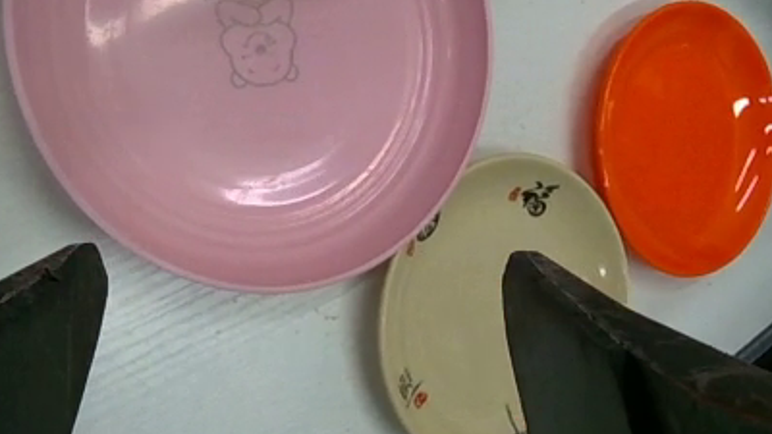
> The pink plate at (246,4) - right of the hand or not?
No.
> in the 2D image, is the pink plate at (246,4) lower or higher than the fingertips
Higher.
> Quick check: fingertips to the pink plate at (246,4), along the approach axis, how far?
Roughly 6.5in.
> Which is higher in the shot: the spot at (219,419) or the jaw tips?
The jaw tips.
